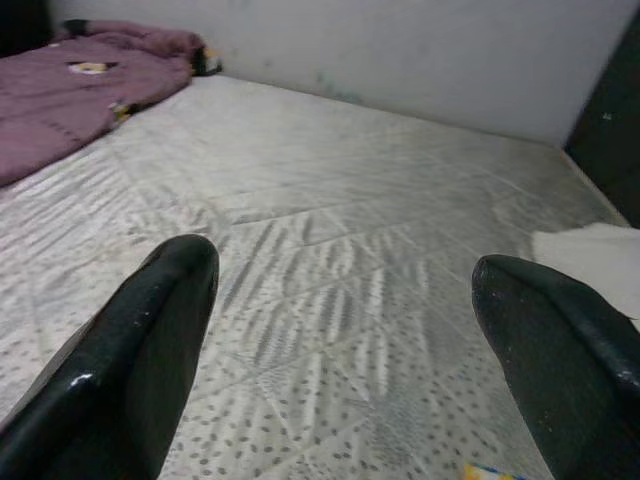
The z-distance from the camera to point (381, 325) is 0.559 m.
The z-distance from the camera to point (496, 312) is 0.089 m.
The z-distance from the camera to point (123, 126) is 0.912 m.
